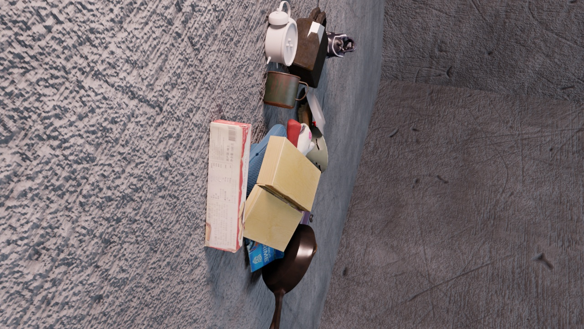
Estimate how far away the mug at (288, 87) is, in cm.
106.6
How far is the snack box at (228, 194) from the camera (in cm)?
86.7
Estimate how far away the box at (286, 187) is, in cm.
107.7
